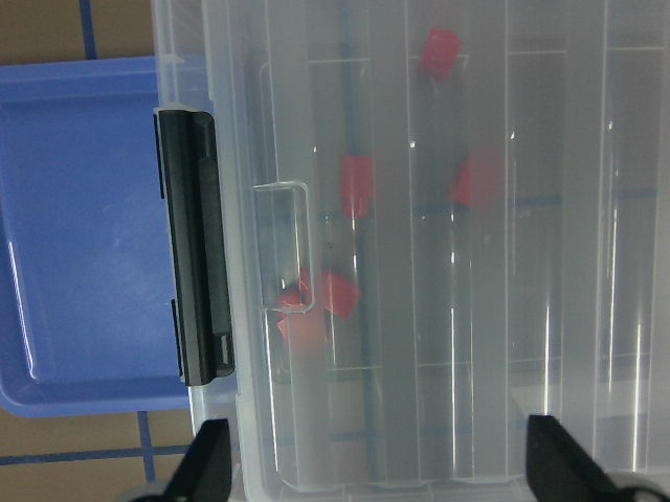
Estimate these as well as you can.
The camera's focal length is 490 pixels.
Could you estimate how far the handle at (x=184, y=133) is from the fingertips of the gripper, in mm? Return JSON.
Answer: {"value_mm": 216}
